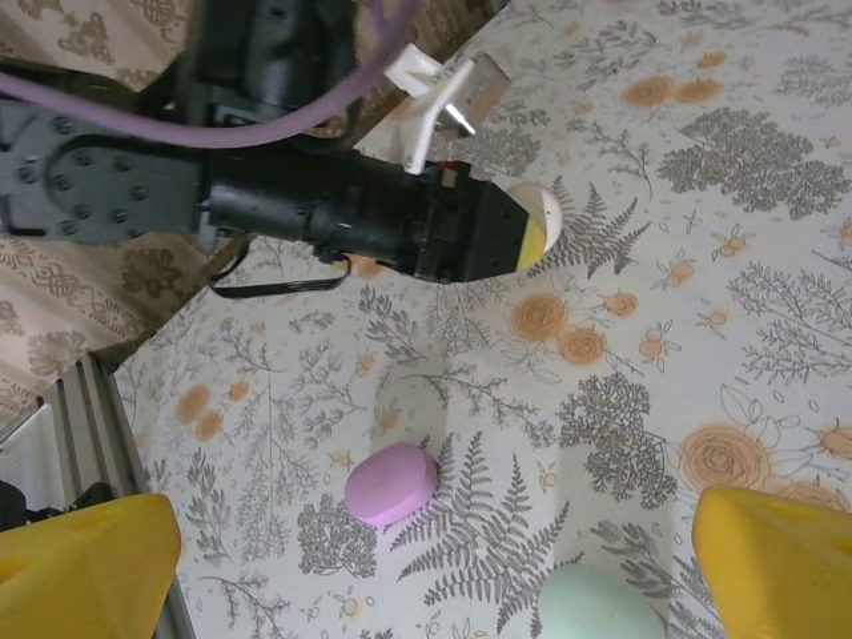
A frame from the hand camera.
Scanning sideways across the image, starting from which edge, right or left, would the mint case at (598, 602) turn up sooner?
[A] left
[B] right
[B] right
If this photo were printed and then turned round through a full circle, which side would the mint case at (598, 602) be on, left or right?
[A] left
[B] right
[B] right
